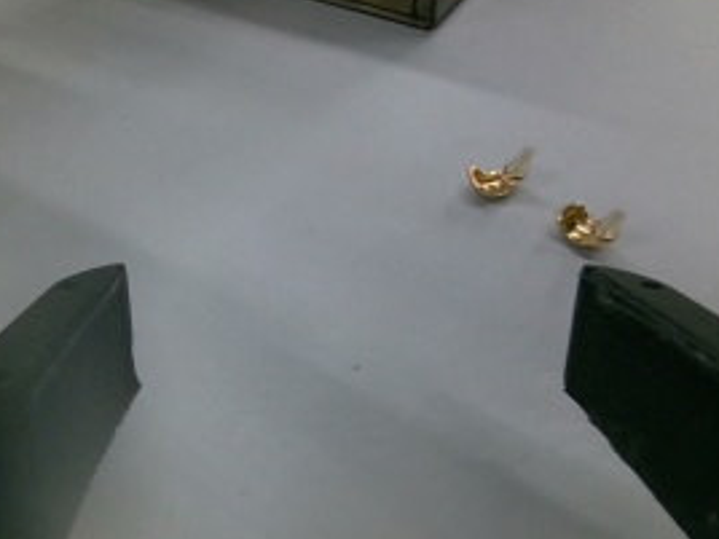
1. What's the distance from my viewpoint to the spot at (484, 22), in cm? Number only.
22
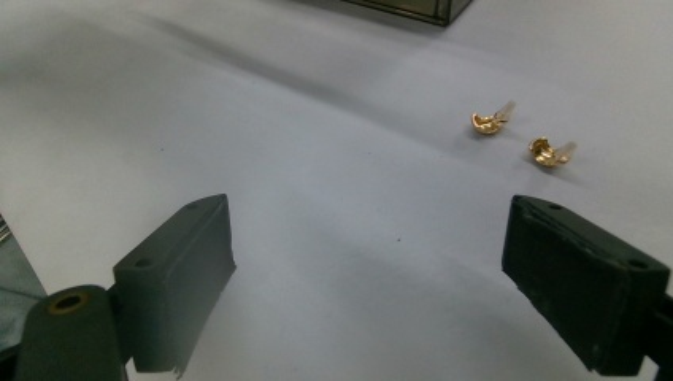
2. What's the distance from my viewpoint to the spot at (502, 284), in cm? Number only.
12
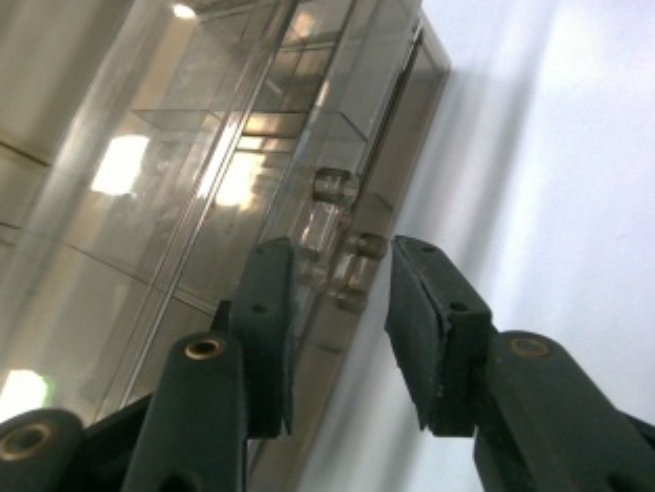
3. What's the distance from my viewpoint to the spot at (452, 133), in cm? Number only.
22
